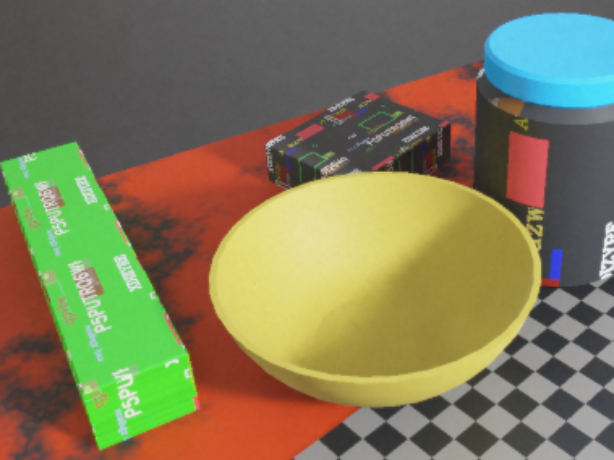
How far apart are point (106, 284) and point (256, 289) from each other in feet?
0.230

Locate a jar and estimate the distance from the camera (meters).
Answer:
(566, 138), 0.379 meters

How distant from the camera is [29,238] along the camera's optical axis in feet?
1.479

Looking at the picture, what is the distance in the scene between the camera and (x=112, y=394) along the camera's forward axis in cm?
36.8

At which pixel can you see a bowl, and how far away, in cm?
(375, 285), 44.3 cm

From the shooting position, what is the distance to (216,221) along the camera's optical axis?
1.673 feet

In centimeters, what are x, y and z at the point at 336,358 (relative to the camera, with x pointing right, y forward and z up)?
(1.4, 40.5, -5.9)

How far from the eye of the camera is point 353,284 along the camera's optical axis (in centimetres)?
44.5

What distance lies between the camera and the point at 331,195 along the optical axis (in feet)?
1.462

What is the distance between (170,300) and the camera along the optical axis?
45.6 centimetres

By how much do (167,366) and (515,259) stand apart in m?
0.162

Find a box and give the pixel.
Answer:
[358, 143]

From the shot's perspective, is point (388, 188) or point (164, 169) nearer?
point (388, 188)

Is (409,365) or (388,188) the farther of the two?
(388,188)

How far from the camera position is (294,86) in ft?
6.891

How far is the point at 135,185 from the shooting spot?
1.798 feet

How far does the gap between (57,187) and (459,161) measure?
9.43 inches

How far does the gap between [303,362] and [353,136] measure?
168 mm

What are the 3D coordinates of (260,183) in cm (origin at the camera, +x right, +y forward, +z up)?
(-2.9, 53.8, 2.9)
